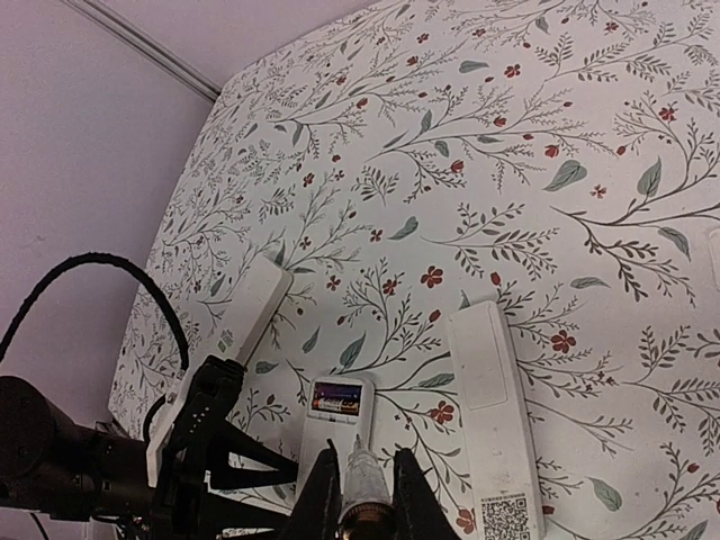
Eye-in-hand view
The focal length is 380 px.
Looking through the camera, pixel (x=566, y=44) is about 27 cm away.
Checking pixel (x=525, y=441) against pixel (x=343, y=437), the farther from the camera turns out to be pixel (x=343, y=437).
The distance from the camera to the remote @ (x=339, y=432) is 25 cm.
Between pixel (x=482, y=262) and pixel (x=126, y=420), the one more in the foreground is pixel (x=482, y=262).
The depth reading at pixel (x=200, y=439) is 19 cm.
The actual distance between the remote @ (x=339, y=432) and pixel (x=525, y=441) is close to 13 cm.
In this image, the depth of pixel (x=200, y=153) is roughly 64 cm.
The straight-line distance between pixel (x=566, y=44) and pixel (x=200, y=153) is 60 cm.
